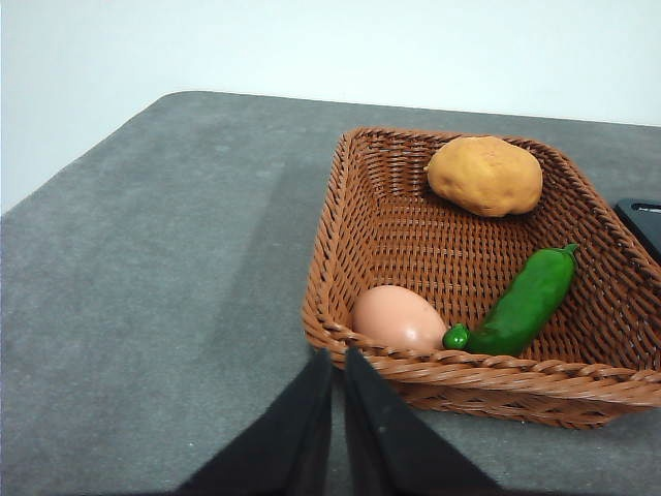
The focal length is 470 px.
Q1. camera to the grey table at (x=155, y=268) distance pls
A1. 34.1 cm

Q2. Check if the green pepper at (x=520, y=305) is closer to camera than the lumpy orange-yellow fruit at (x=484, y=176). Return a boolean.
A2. True

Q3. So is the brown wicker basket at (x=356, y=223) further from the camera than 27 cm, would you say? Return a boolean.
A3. True

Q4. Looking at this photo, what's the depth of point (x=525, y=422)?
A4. 24.9 cm

